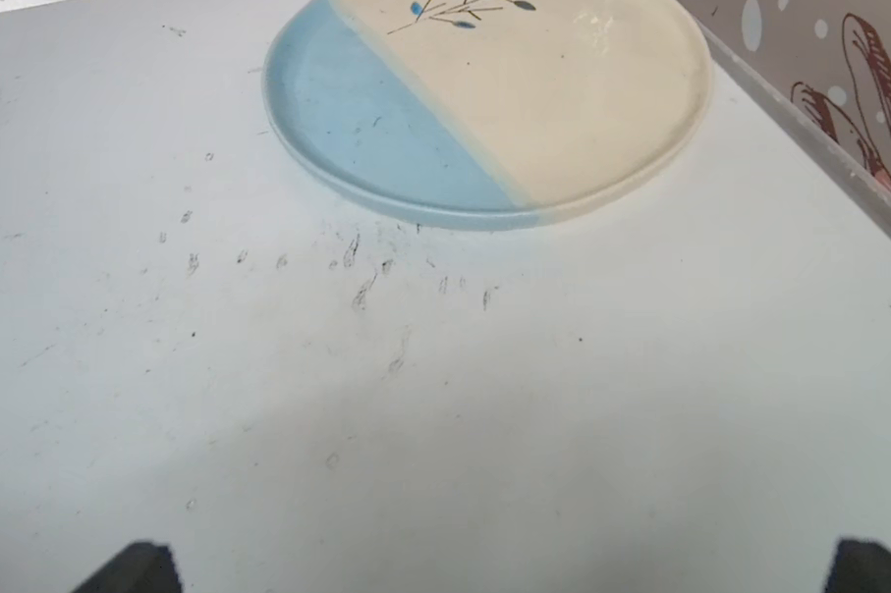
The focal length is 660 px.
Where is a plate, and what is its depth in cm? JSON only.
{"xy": [489, 81], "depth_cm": 30.7}
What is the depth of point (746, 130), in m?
0.299
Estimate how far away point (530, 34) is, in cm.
33.3
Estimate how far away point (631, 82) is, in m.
0.304
